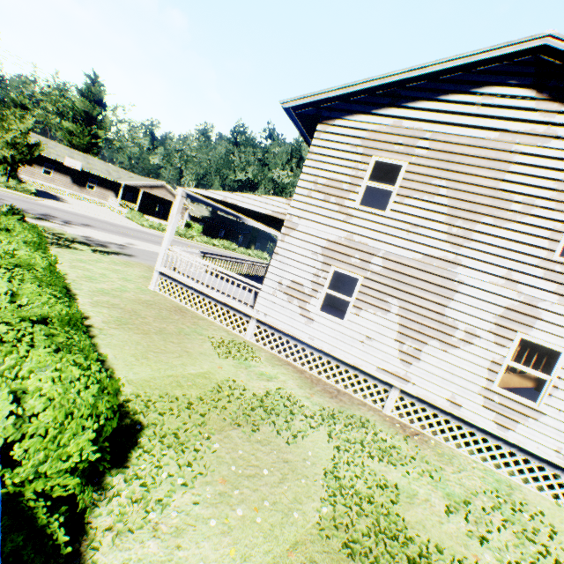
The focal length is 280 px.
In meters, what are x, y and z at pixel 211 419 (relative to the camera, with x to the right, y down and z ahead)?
(-1.36, 2.63, 5.41)

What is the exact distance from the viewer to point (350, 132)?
881 centimetres

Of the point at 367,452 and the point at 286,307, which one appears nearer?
the point at 367,452

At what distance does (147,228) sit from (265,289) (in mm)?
30683

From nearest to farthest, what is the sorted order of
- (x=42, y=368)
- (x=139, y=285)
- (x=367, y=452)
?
(x=42, y=368)
(x=367, y=452)
(x=139, y=285)

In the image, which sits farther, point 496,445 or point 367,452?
point 496,445

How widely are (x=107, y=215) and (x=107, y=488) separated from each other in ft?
126

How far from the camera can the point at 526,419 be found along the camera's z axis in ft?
22.7

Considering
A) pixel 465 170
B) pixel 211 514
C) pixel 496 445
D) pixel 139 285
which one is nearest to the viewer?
pixel 211 514

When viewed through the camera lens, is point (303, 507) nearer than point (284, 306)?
Yes

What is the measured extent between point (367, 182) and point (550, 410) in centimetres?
741

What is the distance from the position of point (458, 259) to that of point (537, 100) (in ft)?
14.0

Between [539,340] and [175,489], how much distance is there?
27.5 feet

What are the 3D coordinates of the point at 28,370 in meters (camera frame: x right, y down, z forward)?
(-2.19, 0.77, 2.44)

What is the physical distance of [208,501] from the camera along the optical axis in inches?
150

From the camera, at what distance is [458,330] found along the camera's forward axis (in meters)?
7.52

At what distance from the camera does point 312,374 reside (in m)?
9.08

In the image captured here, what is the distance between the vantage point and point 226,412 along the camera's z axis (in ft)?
18.9

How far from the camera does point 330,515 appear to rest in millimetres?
4254

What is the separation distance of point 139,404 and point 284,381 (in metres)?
3.98

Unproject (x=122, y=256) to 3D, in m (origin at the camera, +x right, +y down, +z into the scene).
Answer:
(-9.17, -1.50, 16.25)

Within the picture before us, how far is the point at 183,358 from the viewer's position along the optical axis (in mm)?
7297

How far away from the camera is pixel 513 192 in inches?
281
